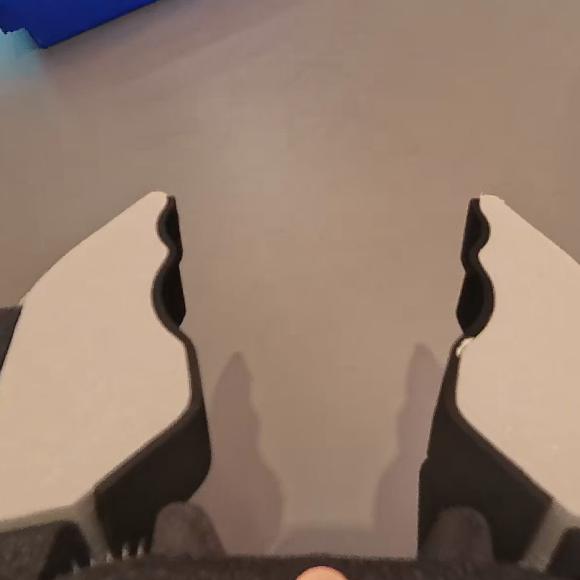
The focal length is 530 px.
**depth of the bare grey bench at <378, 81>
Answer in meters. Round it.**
0.36 meters

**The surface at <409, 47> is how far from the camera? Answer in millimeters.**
371 millimeters

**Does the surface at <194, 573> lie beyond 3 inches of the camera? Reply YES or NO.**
NO

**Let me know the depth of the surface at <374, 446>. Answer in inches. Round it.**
9 inches

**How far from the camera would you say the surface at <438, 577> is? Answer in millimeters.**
53 millimeters

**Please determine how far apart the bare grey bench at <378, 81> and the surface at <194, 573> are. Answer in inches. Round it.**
14 inches

